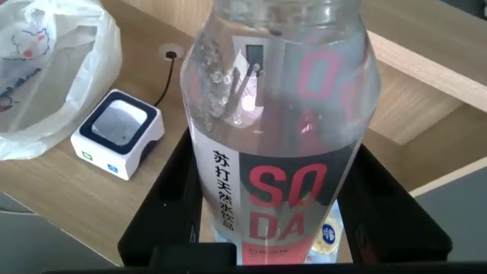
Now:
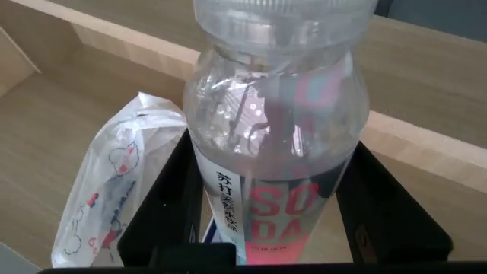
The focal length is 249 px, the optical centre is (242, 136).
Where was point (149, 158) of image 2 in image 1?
[62, 52]
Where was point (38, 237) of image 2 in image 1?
out of view
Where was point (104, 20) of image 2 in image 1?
out of view
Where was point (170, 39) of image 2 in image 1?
out of view
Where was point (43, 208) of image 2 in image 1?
out of view
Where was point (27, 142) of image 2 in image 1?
out of view
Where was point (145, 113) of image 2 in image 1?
out of view
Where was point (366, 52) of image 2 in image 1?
out of view
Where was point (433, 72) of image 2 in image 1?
out of view
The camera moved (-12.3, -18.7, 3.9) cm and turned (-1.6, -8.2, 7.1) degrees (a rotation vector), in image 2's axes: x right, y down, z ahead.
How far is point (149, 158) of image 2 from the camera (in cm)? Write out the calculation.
In image 1: (62, 52)
Lens distortion: small
Corrected for the turn = (62, 52) rotated by (1.6, 8.2, -7.1) degrees = (102, 71)
Parallax in y = 71 − 158 = -87 px
Pixels from centre = 71 − 136 = -65 px
Depth = (focal length × move down − pixels from centre × move ahead) ÷ parallax = (249 × (-18.7) − (-65) × 3.9) ÷ (-87) = (-4656.3 − (-253.5)) ÷ (-87) = -4402.8 ÷ (-87) = 50.6 cm
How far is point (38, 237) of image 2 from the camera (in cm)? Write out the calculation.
In image 1: out of view, so can't triangulate
Depth ≈ 43.8 cm
